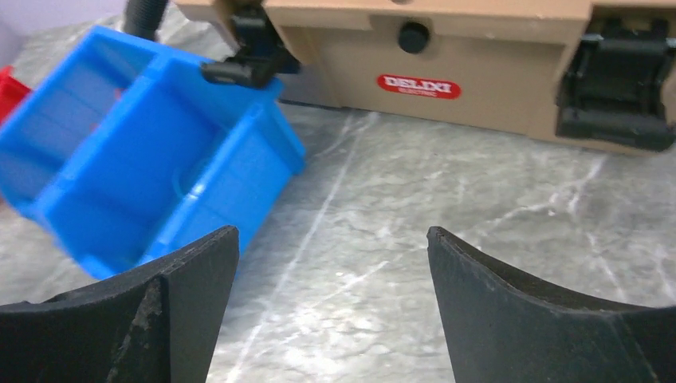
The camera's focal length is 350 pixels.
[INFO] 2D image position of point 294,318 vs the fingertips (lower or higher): lower
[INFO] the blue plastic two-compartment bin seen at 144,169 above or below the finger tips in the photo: above
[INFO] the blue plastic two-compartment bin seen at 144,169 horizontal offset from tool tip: 21 centimetres to the left
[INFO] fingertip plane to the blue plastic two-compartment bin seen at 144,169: 18 centimetres
